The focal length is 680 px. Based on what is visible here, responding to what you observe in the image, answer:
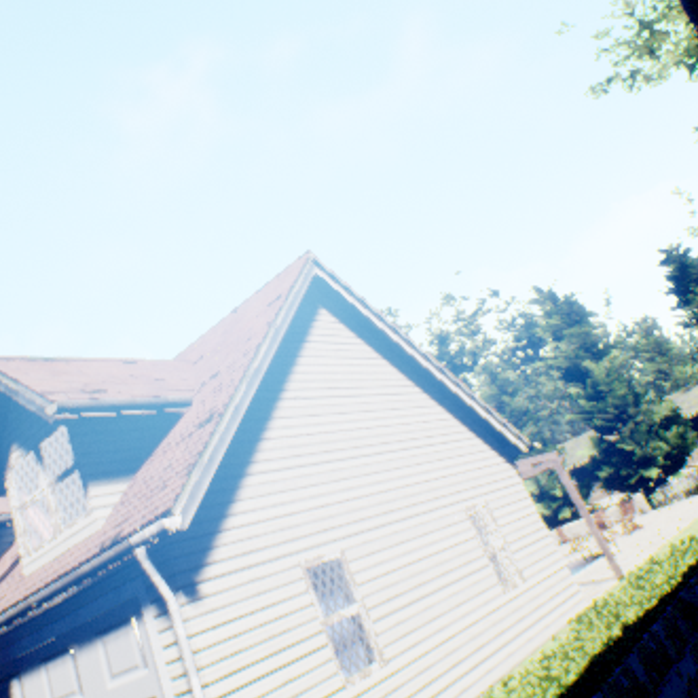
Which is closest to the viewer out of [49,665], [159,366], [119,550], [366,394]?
[119,550]

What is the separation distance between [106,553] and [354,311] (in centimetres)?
755

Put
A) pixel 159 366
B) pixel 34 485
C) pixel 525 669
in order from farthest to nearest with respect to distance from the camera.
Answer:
pixel 159 366, pixel 525 669, pixel 34 485

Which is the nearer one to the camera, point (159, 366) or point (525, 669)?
point (525, 669)

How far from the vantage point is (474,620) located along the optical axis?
1205cm

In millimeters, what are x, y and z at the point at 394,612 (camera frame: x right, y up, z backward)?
(558, -3803, -10552)

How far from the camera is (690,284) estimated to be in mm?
40848

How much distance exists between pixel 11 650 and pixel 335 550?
16.4 feet

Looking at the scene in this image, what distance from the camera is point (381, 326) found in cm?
1411

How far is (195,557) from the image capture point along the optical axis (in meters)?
8.16

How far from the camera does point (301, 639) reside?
8.86 meters

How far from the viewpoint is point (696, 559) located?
15.2 m

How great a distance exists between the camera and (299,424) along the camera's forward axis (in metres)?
11.0

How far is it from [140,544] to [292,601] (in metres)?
2.38

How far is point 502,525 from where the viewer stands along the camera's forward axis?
14515mm

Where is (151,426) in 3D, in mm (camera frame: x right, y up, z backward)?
(-3185, -1211, -10539)

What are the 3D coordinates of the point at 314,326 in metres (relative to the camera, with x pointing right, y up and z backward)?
(-0.74, 0.46, -12.92)

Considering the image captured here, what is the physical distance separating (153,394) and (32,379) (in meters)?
1.81

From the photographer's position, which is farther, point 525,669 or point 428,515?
point 428,515

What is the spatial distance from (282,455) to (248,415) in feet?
2.60

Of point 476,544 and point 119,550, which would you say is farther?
point 476,544

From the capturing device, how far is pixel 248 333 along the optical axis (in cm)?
1160

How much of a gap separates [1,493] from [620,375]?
37.7 meters
